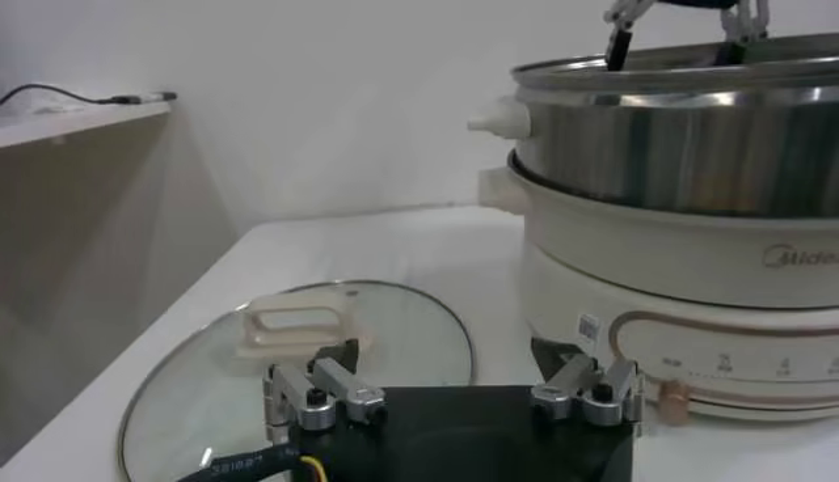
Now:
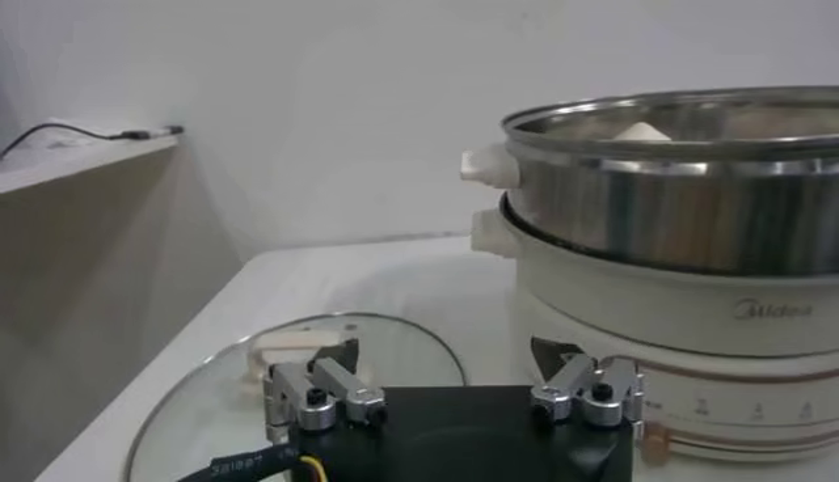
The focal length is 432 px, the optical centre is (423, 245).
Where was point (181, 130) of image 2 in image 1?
[174, 96]
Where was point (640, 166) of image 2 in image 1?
[663, 100]
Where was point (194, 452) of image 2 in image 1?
[192, 419]
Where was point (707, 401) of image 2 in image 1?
[730, 357]
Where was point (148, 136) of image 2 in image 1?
[140, 101]
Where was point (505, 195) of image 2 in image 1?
[514, 152]
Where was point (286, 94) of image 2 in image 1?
[282, 58]
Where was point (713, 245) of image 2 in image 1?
[746, 185]
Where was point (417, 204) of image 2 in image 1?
[419, 174]
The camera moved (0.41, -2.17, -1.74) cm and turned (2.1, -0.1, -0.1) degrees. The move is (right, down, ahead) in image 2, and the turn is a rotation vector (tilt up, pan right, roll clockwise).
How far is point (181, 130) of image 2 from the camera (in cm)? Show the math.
Same point in image 1: (174, 96)
Lens distortion: small
Without the rotation = (174, 96) rotated by (-2.1, 0.1, 0.1) degrees = (178, 113)
Parallax in y = 113 - 130 = -17 px
Pixels from centre = 113 - 245 = -132 px
Depth = (focal length * move down - pixels from centre * move ahead) / parallax = (432 * (-2.17) - (-132) * (-1.74)) / (-17) = (-937.44 - 229.68) / (-17) = -1167.12 / (-17) = 68.7 cm
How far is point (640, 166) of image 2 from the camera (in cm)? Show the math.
Same point in image 1: (663, 100)
Lens distortion: small
Without the rotation = (663, 100) rotated by (-2.1, 0.1, 0.1) degrees = (661, 118)
Parallax in y = 118 - 166 = -48 px
Pixels from centre = 118 - 245 = -127 px
Depth = (focal length * move down - pixels from centre * move ahead) / parallax = (432 * (-2.17) - (-127) * (-1.74)) / (-48) = (-937.44 - 220.98) / (-48) = -1158.42 / (-48) = 24.1 cm
